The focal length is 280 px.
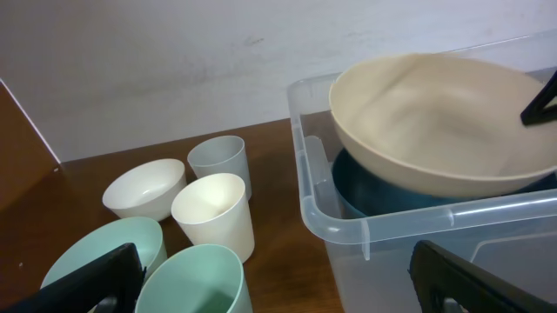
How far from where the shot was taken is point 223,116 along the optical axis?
2.108ft

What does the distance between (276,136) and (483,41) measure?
45.3 centimetres

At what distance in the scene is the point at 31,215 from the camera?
50.9 centimetres

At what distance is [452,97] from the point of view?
324 mm

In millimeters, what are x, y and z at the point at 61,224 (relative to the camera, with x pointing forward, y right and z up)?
(465, -363, -112)

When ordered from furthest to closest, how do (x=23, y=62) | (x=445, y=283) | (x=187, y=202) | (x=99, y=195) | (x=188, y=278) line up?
(x=23, y=62) → (x=99, y=195) → (x=187, y=202) → (x=188, y=278) → (x=445, y=283)

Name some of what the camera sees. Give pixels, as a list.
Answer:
- bin (349, 228)

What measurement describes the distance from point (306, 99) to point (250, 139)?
235 mm

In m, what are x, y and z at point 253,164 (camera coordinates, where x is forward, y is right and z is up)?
(0.496, -0.046, -0.013)

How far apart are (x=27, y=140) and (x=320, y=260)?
0.722 metres

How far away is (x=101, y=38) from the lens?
22.30 inches

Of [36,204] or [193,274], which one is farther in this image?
[36,204]

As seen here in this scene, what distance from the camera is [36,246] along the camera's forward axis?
42.6cm

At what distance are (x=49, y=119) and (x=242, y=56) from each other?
48.5 cm

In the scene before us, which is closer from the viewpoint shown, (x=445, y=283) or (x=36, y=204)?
(x=445, y=283)

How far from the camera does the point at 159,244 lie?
329mm

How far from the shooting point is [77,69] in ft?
1.960

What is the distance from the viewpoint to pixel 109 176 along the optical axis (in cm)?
58.3
